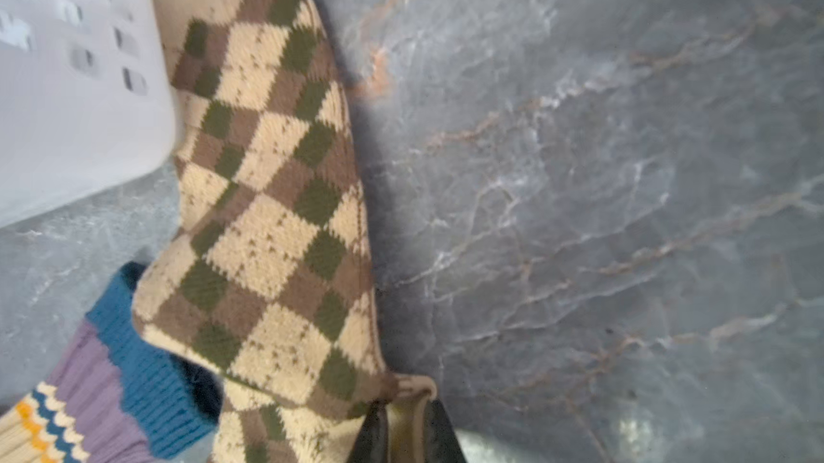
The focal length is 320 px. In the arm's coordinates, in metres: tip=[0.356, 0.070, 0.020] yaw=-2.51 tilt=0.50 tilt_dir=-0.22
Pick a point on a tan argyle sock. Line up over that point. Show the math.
Tan argyle sock: pixel (254, 297)
Spot straight below the gripper: (404, 423)
Gap right in the image ≈ -0.045 m
Gap up in the image ≈ 0.034 m
Image right, in the arm's axes = (cos(yaw), sin(yaw)) = (cos(-2.51), sin(-2.51)) = (-0.807, -0.590)
Image up, in the arm's axes = (-sin(yaw), cos(yaw)) = (0.590, -0.807)
Move = gap right × image right + gap up × image up = -0.045 × (-0.807, -0.590) + 0.034 × (0.590, -0.807) = (0.056, -0.001) m
New position = tip + move = (0.356, 0.070) + (0.056, -0.001) = (0.412, 0.069) m
Distance to move = √(0.056² + (-0.001)²) = 0.056 m
Lined up before moving (within 0.02 m)? 0.056 ≥ 0.02, so no
